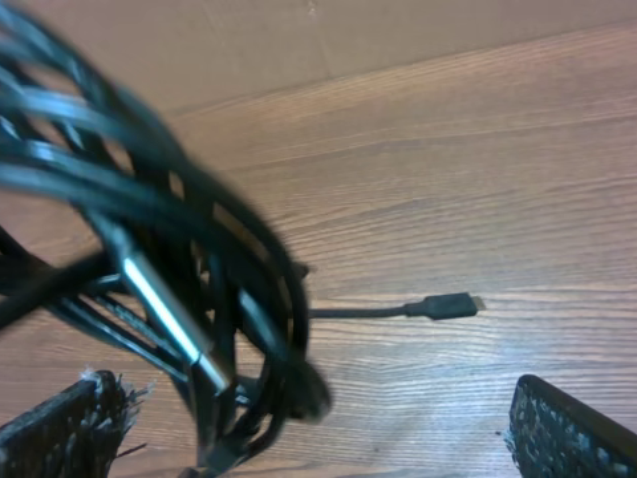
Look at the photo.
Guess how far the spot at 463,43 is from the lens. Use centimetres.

61.2 cm

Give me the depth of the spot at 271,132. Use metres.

0.659 m

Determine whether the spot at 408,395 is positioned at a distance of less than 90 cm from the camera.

yes

